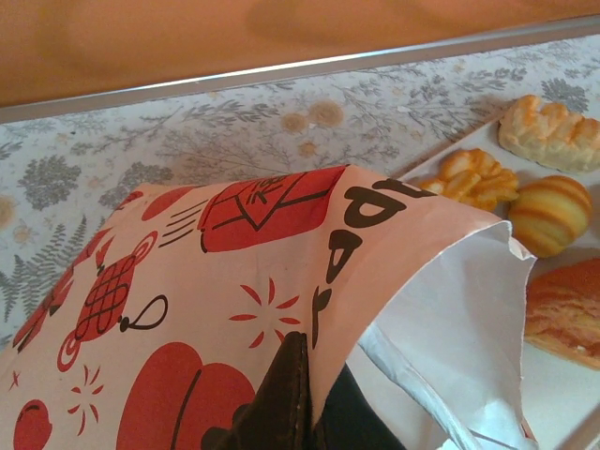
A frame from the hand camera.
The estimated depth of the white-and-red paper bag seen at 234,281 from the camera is 14.6cm.
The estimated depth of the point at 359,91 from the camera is 44.1cm.
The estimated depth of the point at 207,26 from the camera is 40.6cm.
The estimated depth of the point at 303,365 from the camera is 7.4cm.
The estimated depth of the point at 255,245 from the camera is 14.9cm.
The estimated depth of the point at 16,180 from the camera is 36.6cm.
